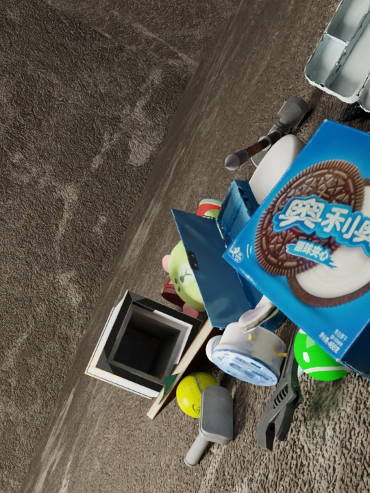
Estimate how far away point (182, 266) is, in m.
1.22
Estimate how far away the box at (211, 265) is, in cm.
88.4
